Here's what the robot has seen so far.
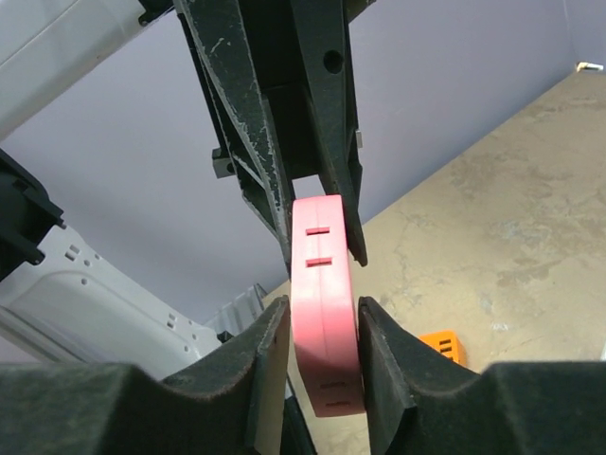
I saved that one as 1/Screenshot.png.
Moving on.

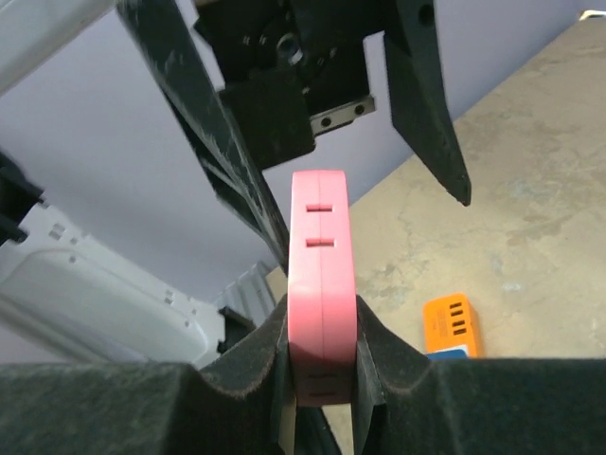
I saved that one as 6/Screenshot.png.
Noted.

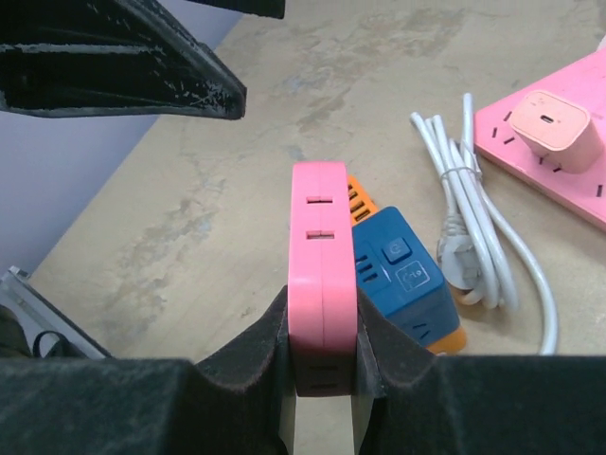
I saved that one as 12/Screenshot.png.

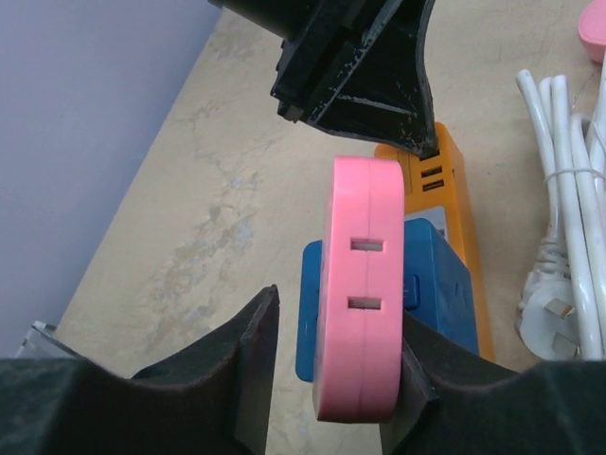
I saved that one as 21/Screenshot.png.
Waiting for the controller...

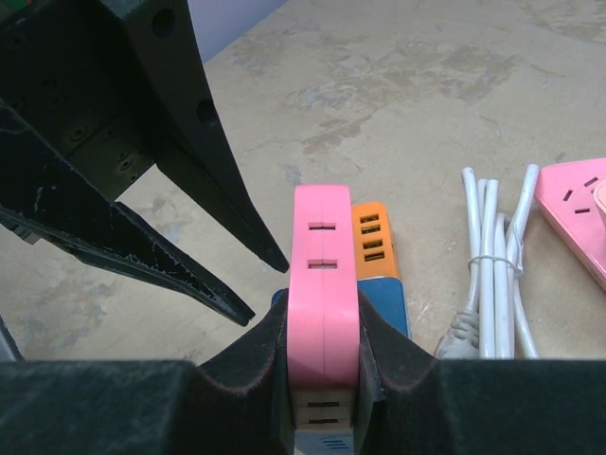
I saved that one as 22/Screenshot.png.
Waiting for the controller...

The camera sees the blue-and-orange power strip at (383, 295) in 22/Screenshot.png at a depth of seventeen centimetres.
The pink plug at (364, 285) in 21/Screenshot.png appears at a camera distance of nine centimetres.
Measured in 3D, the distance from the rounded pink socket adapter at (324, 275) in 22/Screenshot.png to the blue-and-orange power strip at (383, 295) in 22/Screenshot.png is eight centimetres.
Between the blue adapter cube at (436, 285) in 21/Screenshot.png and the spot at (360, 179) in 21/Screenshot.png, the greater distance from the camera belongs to the blue adapter cube at (436, 285) in 21/Screenshot.png.
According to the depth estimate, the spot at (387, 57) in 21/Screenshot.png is eighteen centimetres from the camera.
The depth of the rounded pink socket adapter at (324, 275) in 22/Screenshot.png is ten centimetres.
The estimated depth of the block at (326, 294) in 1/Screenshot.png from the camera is eleven centimetres.
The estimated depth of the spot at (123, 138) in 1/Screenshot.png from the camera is fifty-nine centimetres.
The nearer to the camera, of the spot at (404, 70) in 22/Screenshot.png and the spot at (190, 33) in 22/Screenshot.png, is the spot at (190, 33) in 22/Screenshot.png.
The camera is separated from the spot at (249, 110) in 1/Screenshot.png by sixteen centimetres.
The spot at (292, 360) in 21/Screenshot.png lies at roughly twenty-seven centimetres from the camera.
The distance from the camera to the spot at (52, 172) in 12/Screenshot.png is fifty-five centimetres.
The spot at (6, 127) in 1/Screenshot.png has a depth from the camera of twenty-seven centimetres.
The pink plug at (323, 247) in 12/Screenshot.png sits ten centimetres from the camera.
